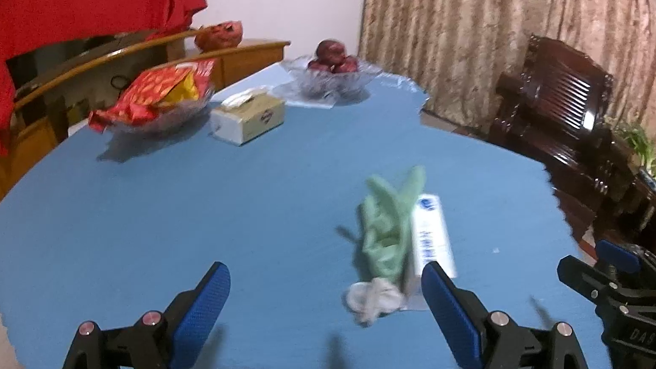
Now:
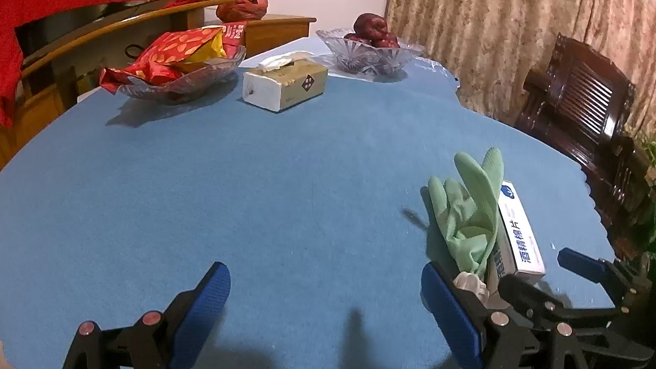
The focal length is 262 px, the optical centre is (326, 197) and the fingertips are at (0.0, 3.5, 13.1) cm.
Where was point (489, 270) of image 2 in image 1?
[406, 275]
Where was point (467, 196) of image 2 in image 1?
[381, 212]
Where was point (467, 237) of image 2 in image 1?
[383, 247]
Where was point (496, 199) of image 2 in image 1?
[405, 214]
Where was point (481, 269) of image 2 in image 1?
[394, 275]
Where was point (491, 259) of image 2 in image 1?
[408, 266]
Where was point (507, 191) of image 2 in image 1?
[427, 204]
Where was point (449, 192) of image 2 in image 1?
[374, 209]
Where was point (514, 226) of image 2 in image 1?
[424, 236]
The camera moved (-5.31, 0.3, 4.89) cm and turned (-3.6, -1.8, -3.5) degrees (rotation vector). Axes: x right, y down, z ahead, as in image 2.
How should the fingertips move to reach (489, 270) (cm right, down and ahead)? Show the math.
In image 1: (406, 275)
Lens distortion: too large to triangulate
Estimated depth: about 16.4 cm
Right of the camera: about 12.3 cm
Down from the camera: about 5.5 cm
From the fingertips = (right, down, depth) - fingertips = (12.3, 5.5, 16.4) - (0.0, 3.5, 13.1) = (12.3, 2.0, 3.3) cm
Between the fingers? no
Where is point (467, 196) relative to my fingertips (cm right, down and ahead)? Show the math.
In image 1: (381, 212)
Lens distortion: too large to triangulate
Estimated depth: about 20.7 cm
Right of the camera: about 12.4 cm
Down from the camera: about -0.1 cm
From the fingertips = (right, down, depth) - fingertips = (12.4, -0.1, 20.7) - (0.0, 3.5, 13.1) = (12.4, -3.6, 7.6) cm
Between the fingers? no
